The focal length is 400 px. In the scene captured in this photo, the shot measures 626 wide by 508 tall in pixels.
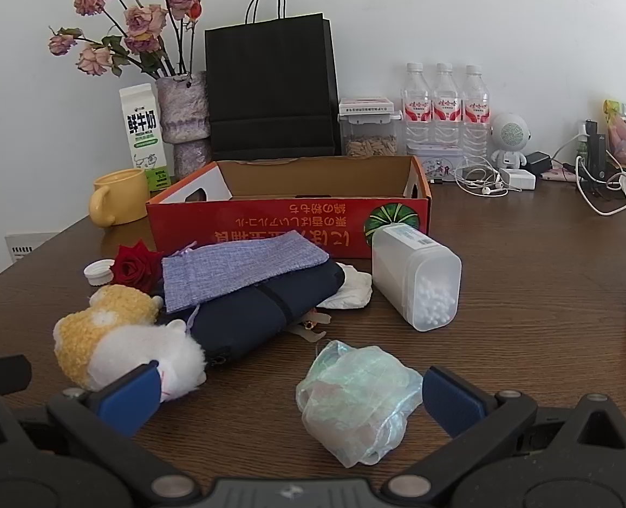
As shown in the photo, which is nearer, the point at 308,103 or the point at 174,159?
the point at 308,103

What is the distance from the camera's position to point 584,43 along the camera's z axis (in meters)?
0.651

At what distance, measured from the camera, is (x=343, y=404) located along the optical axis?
0.621ft

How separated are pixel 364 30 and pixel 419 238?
0.627 metres

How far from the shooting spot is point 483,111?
2.382 feet

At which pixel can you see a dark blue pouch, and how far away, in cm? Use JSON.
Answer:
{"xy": [271, 305], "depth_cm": 30.5}

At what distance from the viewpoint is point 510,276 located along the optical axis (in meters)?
0.387

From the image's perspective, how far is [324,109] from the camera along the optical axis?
2.385 ft

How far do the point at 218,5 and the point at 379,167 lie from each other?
553 millimetres

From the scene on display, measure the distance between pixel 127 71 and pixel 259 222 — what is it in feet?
2.404

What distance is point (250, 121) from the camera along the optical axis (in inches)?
30.19

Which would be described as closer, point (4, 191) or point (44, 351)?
point (44, 351)

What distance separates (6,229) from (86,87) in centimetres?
67.7

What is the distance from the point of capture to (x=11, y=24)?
83.8 centimetres

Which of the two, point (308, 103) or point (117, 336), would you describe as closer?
point (117, 336)

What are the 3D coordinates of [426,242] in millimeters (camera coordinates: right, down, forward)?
(91, -10, 313)

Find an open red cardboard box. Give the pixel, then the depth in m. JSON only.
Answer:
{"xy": [293, 218], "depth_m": 0.431}

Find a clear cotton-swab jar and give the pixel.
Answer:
[417, 275]

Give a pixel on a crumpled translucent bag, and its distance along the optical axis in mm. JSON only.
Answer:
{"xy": [358, 402], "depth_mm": 189}

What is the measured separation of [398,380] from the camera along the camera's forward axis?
19.7 cm

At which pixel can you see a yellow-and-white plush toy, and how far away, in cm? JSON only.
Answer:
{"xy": [125, 343], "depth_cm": 24.2}

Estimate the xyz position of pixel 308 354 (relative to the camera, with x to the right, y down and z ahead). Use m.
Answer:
(-0.003, 0.076, 0.300)
